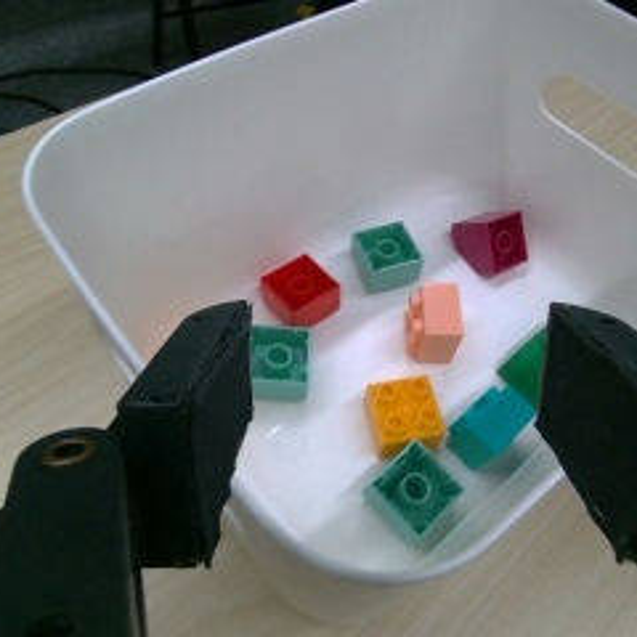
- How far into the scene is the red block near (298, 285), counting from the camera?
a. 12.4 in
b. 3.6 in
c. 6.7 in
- a.
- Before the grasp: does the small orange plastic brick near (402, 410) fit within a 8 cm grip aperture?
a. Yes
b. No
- a.
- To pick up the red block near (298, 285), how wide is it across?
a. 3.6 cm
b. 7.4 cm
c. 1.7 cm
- a.
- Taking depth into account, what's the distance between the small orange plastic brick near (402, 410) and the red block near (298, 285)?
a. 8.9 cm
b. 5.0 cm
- a.
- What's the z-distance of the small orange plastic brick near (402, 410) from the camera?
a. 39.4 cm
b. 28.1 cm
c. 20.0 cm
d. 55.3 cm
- b.
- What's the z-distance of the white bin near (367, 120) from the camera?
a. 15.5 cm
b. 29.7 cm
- b.
